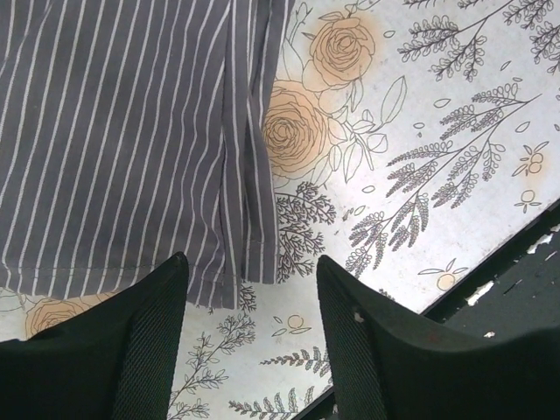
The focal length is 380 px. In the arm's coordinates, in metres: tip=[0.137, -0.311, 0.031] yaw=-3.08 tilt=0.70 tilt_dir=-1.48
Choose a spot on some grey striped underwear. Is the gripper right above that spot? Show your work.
Grey striped underwear: pixel (78, 164)
Spot straight below the gripper: (255, 244)
Gap right in the image: about -0.078 m
Gap up in the image: about 0.037 m
Image right, in the arm's axes = (cos(yaw), sin(yaw)) = (cos(-3.08), sin(-3.08)) = (-0.998, -0.062)
Image up, in the arm's axes = (-sin(yaw), cos(yaw)) = (0.062, -0.998)
Move = gap right * image right + gap up * image up = -0.078 * (-0.998, -0.062) + 0.037 * (0.062, -0.998) = (0.080, -0.032) m
Target = tip + move = (0.137, -0.311) + (0.080, -0.032) = (0.217, -0.343) m
Length of the move = sqrt(0.080^2 + (-0.032)^2) = 0.086 m
Lined up (within 0.02 m)? 0.086 >= 0.02, so no
